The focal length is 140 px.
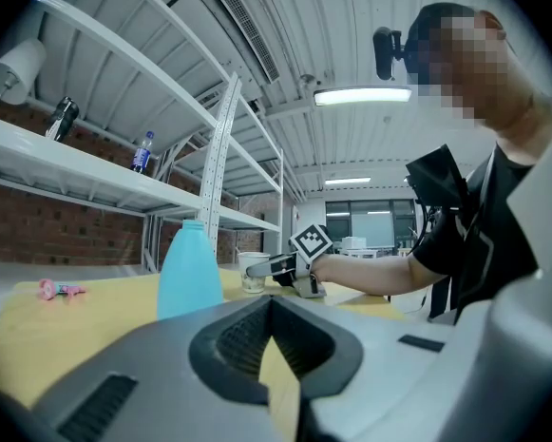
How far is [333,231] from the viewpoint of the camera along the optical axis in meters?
5.033

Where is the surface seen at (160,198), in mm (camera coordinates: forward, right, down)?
(388, -375, -76)

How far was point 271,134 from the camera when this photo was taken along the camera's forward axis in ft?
6.615

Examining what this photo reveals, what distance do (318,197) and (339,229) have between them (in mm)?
1417

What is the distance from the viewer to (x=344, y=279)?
0.930 ft

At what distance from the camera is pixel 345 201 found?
16.528ft

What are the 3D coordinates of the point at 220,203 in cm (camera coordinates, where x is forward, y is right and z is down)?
(156.5, -62.6, -19.7)

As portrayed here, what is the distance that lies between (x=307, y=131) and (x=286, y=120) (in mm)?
466

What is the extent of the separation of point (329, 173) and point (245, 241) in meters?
3.059

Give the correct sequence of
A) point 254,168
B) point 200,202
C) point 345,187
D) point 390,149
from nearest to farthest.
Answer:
point 200,202 → point 254,168 → point 390,149 → point 345,187

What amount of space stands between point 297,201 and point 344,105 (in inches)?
148.71

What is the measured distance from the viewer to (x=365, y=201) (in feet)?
15.630

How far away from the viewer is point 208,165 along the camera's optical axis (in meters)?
0.579

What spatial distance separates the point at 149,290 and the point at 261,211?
2.389m

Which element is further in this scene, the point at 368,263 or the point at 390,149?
the point at 390,149

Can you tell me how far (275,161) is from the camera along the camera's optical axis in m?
2.760

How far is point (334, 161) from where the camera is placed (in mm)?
3235

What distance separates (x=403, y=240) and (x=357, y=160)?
3342mm

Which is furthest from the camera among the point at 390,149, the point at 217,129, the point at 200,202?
the point at 390,149

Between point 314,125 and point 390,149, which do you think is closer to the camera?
point 314,125

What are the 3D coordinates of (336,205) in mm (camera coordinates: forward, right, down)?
(5133, 2276, -577)

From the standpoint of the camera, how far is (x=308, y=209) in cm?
526.1
